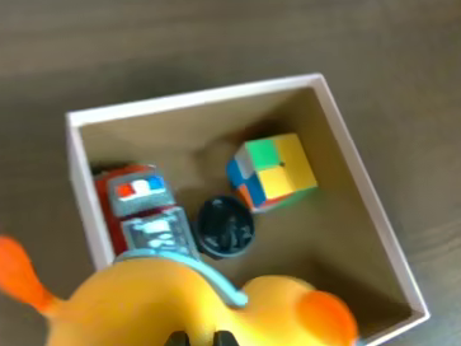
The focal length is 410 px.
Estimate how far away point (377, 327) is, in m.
0.275
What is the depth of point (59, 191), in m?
0.332
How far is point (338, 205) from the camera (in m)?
0.320
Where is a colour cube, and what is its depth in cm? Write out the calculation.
Location: (271, 173)
Endpoints: (234, 186), (305, 156)
Size in pixels = sqrt((305 - 234)^2 + (186 - 156)^2) = 77 px
True size ≈ 6.4 cm
Distance = focal length * true size / size in pixels = 410 * 6.4 / 77 = 34.1 cm
